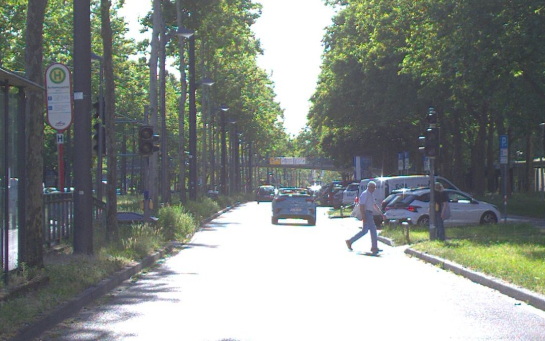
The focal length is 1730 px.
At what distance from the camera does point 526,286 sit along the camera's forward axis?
23.7 metres

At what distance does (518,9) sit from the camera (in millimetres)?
60698

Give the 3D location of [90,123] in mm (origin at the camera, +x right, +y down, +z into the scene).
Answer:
(-3140, -805, 29855)

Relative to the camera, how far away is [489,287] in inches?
1007

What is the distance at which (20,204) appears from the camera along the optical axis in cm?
1994

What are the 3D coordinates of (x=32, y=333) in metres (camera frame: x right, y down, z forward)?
(-2.18, 1.47, 15.73)

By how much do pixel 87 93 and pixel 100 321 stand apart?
17.4 meters

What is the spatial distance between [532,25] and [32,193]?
46.0 meters

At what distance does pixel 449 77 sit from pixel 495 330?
60.4 metres

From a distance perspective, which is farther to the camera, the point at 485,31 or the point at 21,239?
the point at 485,31

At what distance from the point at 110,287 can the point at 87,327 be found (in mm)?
4523

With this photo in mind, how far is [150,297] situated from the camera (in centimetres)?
2237

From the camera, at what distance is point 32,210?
2082 centimetres

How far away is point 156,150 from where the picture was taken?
44367mm

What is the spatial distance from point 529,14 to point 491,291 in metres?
37.8

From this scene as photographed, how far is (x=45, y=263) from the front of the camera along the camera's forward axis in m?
23.4

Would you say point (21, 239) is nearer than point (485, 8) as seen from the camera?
Yes

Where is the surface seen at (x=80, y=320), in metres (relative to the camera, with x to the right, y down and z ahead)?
(-2.06, 1.60, 18.58)

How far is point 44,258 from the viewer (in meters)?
23.5

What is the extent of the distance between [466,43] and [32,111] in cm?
5464

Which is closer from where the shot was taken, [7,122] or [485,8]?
[7,122]
